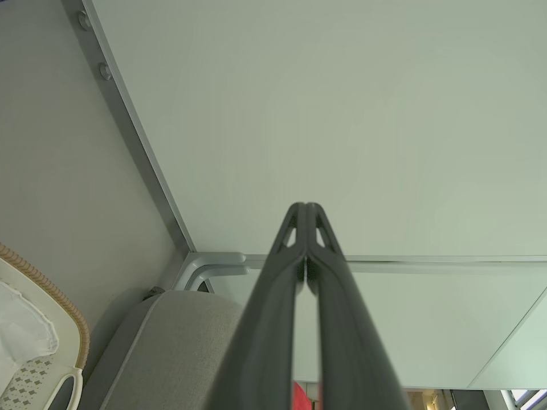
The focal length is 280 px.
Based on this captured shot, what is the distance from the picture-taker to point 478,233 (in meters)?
0.698

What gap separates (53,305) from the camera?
15.62 inches

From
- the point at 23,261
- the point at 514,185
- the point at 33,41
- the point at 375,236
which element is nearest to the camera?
the point at 23,261

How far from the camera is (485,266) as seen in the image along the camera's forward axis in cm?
75.9

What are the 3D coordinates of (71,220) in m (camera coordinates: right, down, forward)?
(-0.396, 0.031, 0.575)

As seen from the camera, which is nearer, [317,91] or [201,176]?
[317,91]

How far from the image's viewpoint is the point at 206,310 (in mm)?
636

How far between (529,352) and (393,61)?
133.8cm

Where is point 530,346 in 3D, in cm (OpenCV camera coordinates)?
(103.3, 57.5, 101.1)

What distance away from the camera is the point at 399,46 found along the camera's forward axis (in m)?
0.459

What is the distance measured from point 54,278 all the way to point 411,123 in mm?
751

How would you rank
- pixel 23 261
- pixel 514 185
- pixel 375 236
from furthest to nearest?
1. pixel 375 236
2. pixel 514 185
3. pixel 23 261

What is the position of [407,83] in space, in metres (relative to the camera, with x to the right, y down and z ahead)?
(0.253, -0.229, 0.494)

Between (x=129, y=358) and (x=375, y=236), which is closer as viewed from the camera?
(x=129, y=358)

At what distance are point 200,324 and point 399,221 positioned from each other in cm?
54.4

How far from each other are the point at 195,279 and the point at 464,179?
82.9cm

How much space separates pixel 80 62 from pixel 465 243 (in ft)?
3.360

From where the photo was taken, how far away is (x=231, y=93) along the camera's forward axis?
57.2 cm

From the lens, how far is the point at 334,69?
50.7cm

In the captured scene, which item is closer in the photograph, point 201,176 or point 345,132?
point 345,132

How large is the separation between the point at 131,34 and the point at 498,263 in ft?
3.503

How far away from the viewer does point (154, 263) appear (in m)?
0.835

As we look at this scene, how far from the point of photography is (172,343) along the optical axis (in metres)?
0.576
